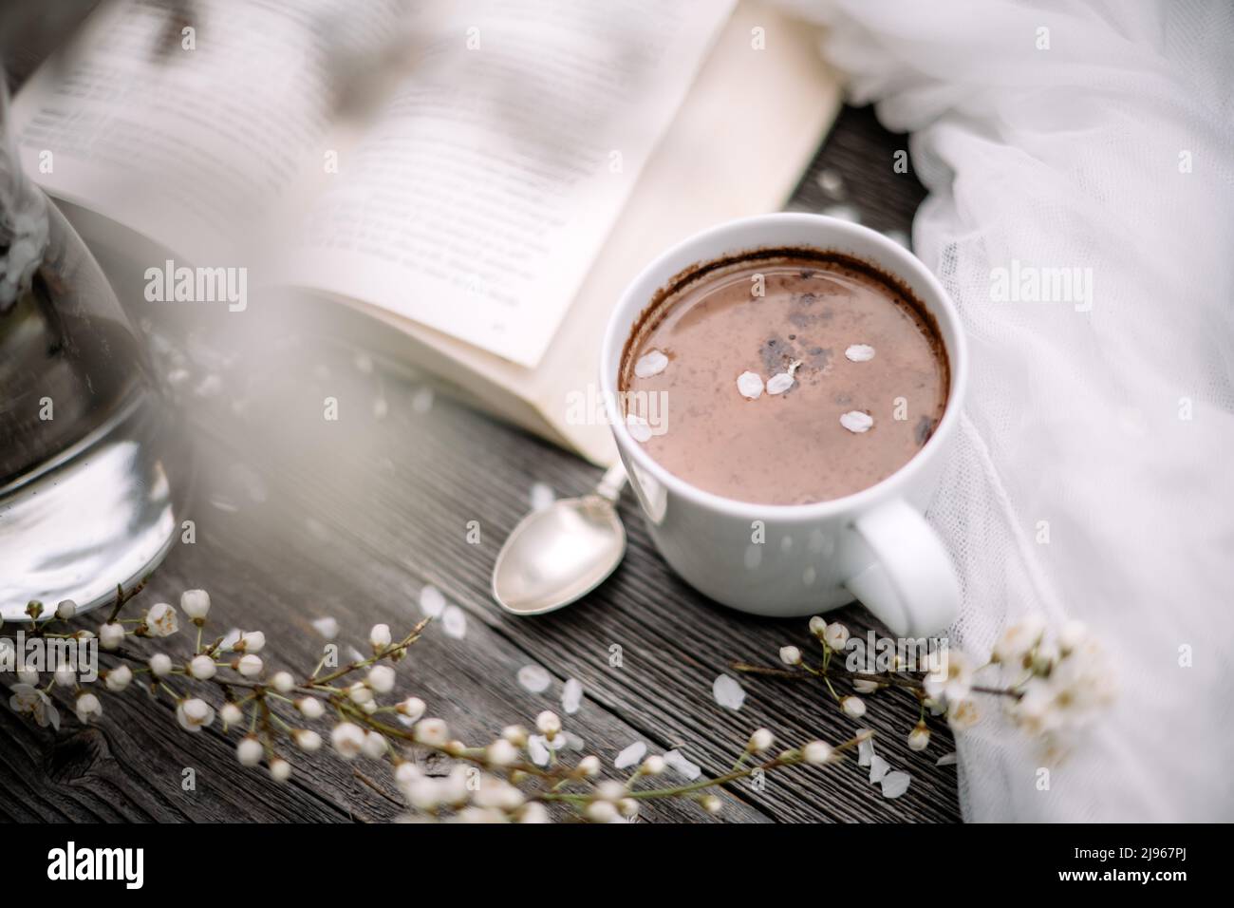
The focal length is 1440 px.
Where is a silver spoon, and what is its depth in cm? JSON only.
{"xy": [562, 551], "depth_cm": 37.2}
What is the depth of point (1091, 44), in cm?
37.8
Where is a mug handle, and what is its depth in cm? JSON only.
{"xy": [906, 571], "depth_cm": 29.3}
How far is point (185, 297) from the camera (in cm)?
40.9
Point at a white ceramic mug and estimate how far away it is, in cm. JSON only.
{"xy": [818, 533], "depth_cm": 30.1}
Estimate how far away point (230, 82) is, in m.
0.420
